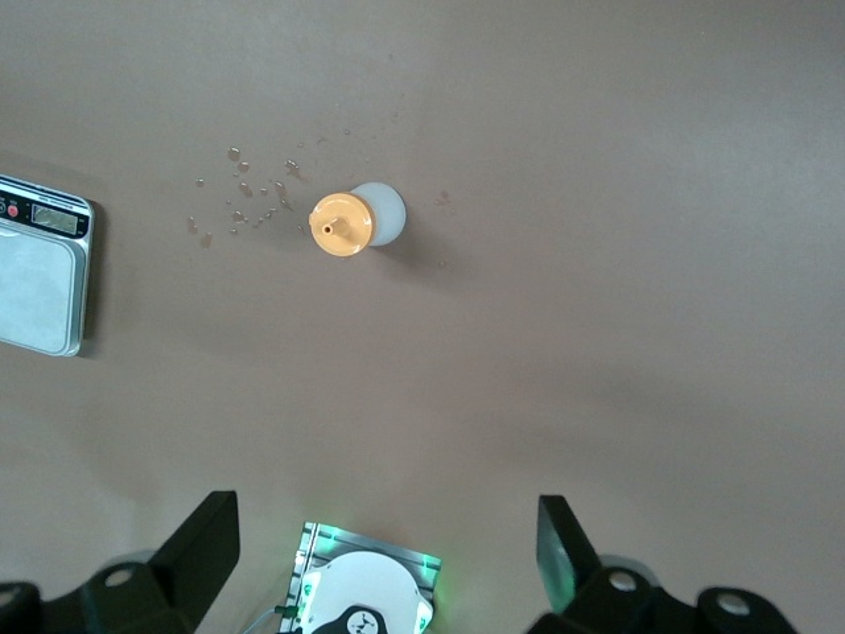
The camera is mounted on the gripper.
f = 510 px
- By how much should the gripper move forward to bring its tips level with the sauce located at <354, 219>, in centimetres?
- around 28.0 cm
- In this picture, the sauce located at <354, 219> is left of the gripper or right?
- left
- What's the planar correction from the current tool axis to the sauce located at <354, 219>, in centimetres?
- left: 4.6 cm, then up: 11.1 cm
